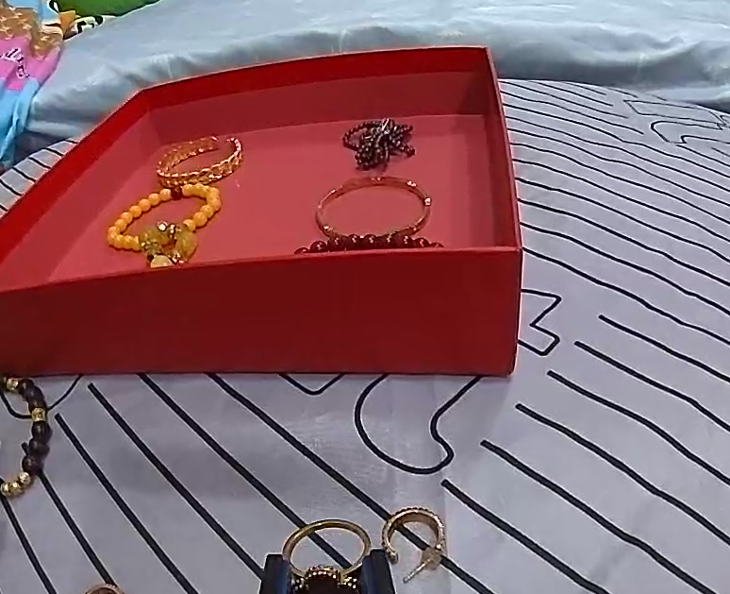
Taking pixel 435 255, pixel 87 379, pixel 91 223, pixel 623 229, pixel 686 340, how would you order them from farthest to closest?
pixel 91 223 → pixel 623 229 → pixel 87 379 → pixel 686 340 → pixel 435 255

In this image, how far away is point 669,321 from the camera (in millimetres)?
204

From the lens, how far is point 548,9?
522 mm

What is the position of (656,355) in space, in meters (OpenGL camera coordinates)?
(0.105, -0.016, -0.191)

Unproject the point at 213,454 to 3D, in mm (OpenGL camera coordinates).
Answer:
(-50, -51, -184)

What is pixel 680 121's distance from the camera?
0.362 m

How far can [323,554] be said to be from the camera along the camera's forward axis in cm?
15.1

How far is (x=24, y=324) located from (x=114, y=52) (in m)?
0.535

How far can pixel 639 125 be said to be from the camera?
13.84 inches

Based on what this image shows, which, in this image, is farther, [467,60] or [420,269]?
[467,60]

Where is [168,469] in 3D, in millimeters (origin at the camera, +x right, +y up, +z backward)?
(-66, -56, -181)

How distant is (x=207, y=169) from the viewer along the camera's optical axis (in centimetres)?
34.1

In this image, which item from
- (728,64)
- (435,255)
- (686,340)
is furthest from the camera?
(728,64)

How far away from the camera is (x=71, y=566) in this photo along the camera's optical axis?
0.155m

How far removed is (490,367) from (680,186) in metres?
0.184

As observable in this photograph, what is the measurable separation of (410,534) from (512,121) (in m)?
0.291

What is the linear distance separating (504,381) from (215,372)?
105mm

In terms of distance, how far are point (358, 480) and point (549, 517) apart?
2.28 inches

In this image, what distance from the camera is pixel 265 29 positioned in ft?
1.782

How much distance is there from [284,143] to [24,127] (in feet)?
1.240

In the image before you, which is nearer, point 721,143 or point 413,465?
point 413,465

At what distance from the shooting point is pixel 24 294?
0.633ft

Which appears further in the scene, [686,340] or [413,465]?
[686,340]
